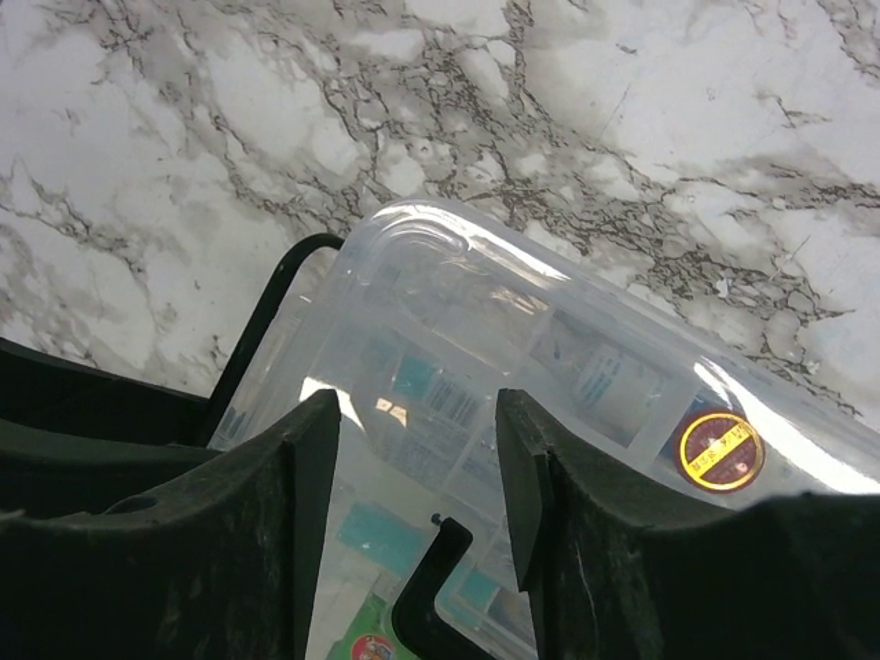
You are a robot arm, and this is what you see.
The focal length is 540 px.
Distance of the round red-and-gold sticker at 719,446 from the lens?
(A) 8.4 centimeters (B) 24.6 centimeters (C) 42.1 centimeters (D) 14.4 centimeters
D
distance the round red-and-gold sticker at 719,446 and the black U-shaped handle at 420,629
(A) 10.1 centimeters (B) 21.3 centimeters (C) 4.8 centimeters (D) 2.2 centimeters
A
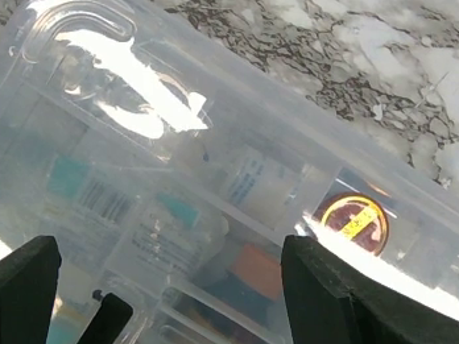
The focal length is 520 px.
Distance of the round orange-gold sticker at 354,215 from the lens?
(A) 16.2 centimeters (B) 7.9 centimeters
A
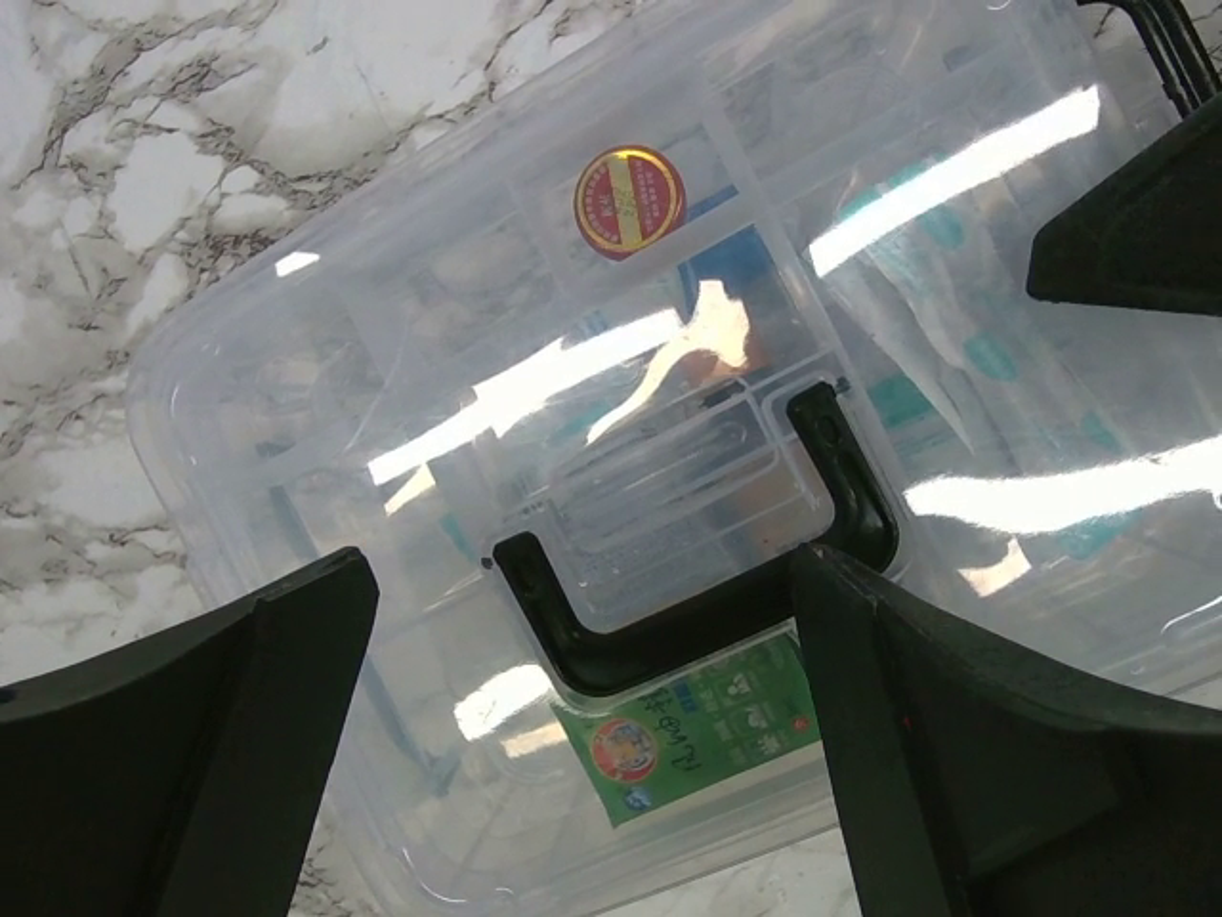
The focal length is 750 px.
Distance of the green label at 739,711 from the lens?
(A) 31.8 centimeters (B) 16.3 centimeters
B
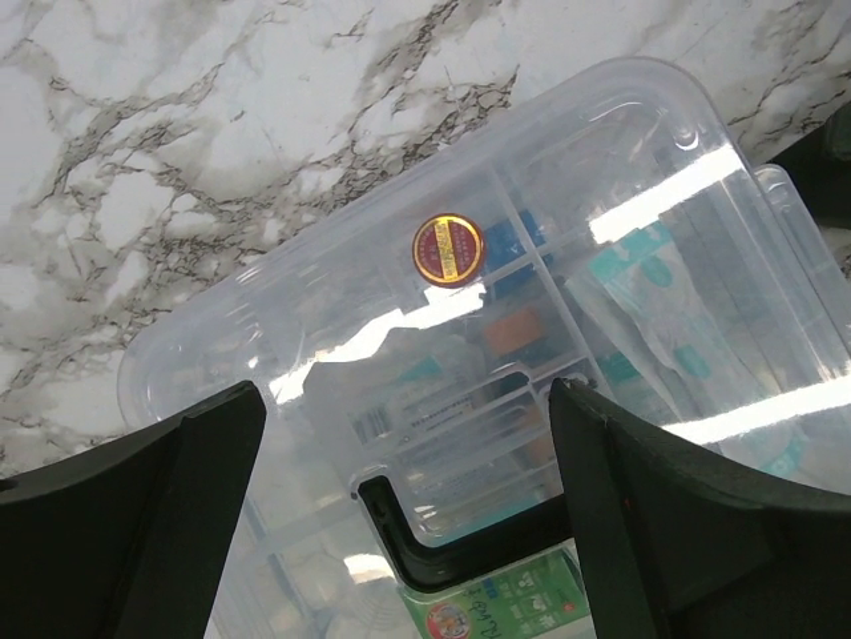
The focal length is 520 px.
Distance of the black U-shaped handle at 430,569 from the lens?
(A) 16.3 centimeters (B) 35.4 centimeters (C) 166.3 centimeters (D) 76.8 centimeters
A
